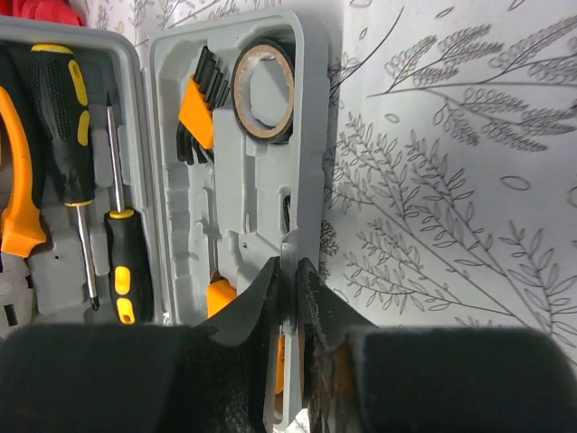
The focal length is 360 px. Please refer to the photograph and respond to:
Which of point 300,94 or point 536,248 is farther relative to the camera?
point 300,94

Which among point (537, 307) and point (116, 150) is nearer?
point (537, 307)

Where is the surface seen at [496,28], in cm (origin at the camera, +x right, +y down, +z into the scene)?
(6.1, -5.5, 10.3)

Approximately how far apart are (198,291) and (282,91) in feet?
0.483

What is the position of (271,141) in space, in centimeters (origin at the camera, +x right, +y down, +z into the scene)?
(-0.7, -3.3, 15.5)

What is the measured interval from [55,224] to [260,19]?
155mm

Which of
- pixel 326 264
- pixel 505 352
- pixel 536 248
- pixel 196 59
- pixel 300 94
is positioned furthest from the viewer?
pixel 196 59

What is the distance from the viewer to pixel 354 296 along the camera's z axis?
16.1cm

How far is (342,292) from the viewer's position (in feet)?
0.544

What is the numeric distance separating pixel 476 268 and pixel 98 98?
0.669ft

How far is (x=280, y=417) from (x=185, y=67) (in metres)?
0.196

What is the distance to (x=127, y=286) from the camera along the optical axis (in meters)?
0.228

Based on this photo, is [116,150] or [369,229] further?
[116,150]

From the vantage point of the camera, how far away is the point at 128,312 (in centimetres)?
23.2

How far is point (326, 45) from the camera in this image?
5.37 inches

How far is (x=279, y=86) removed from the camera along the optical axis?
0.150m

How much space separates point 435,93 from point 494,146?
26 mm

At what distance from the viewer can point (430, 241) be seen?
13.0cm

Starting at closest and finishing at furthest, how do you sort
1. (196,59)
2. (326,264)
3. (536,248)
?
1. (536,248)
2. (326,264)
3. (196,59)

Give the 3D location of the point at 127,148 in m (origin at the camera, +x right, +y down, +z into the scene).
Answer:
(-0.095, -0.040, 0.208)

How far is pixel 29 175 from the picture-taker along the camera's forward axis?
177mm

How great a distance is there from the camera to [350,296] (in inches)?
6.41

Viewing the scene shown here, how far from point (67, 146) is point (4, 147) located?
2.9 cm
